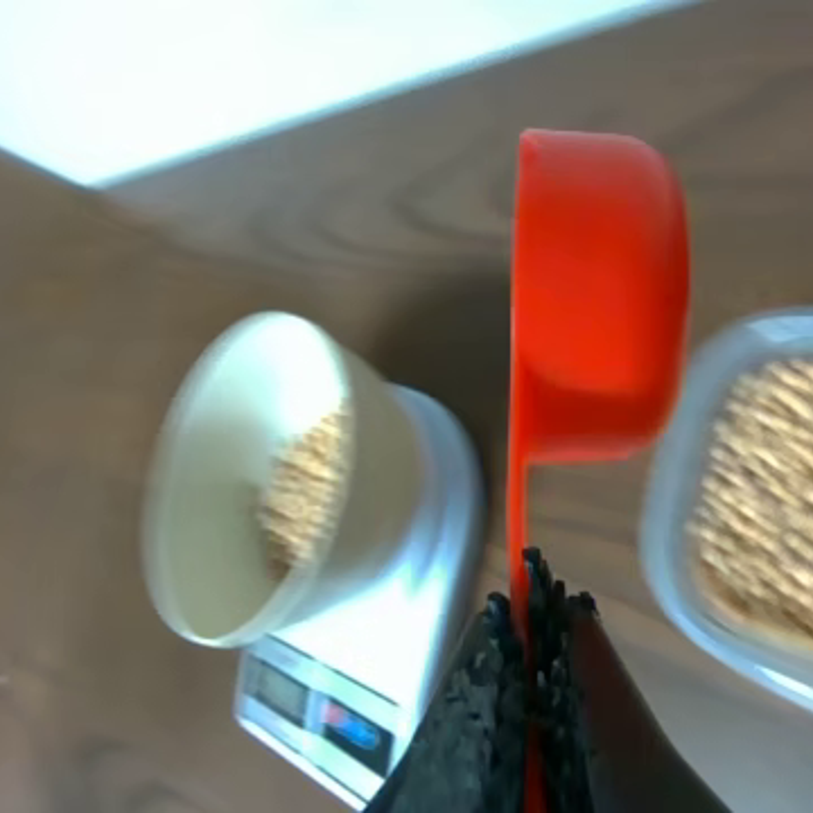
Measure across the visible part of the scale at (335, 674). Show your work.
True span ~ 21.0 cm
Opposite edges: (291, 760), (467, 444)
Apparent span = sqrt((467 - 291)**2 + (760 - 444)**2) = 362 px
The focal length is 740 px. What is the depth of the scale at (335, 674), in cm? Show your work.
Depth = focal length * true span / apparent span = 740 * 21.0 / 362 = 42.9 cm
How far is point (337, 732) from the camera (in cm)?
39.8
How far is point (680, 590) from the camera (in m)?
0.242
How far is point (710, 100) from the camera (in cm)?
37.2
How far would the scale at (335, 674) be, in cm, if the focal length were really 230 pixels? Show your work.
Depth = focal length * true span / apparent span = 230 * 21.0 / 362 = 13.3 cm
